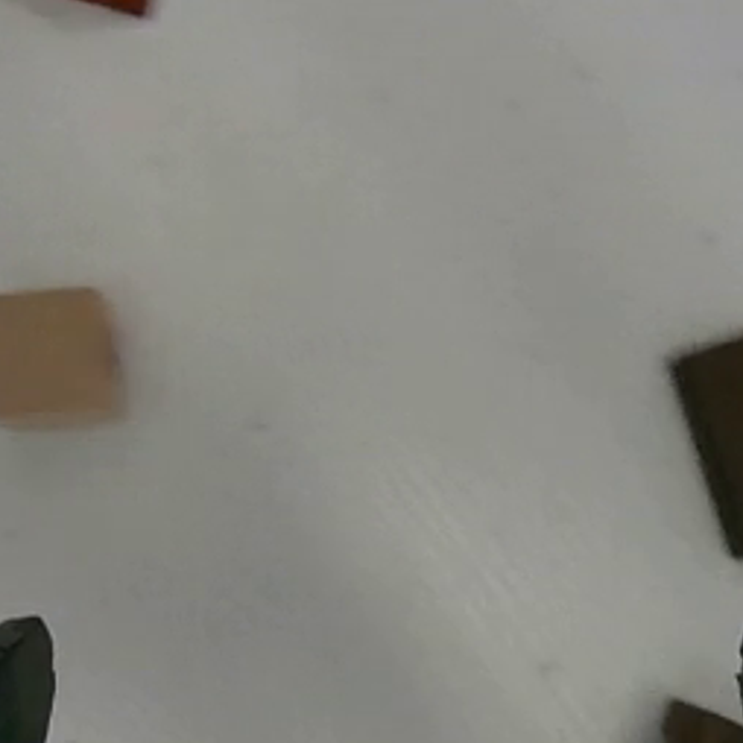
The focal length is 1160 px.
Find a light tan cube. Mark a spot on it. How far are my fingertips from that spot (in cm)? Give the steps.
Where the fingertips would meet: pixel (404, 616), depth ≈ 14.9 cm
Light tan cube: pixel (45, 343), depth ≈ 27.9 cm
Ahead = object depth − fingertip depth = 27.9 − 14.9 = 13.0 cm
Right of the fingertips ≈ -8.8 cm
Down from the fingertips ≈ -5.0 cm
Distance = √(ahead² + right² + down²) = √(13.0² + (-8.8)² + (-5.0)²) = 16.5 cm
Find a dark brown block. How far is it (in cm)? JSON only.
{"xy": [738, 393], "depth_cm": 31.1}
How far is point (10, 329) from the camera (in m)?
0.279
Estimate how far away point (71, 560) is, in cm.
30.4
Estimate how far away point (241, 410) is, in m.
0.312
